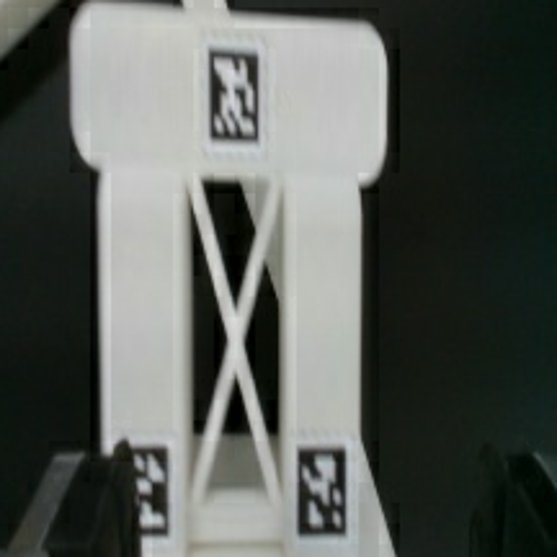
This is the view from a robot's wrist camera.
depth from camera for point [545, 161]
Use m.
about 0.264 meters
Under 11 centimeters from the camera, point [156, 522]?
no
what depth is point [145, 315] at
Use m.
about 0.155 meters
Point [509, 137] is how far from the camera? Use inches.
about 10.3 inches
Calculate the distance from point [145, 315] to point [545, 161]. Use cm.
about 25.4 centimeters
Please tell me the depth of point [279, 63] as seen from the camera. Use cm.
about 16.2 centimeters
